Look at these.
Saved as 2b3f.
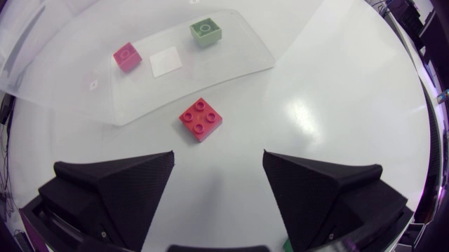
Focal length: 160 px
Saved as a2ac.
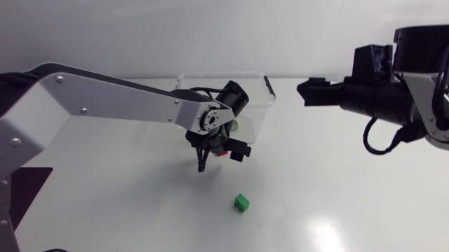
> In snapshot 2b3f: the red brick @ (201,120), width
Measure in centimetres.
about 3.2 cm
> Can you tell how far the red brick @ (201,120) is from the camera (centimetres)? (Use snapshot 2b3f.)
about 15.6 cm
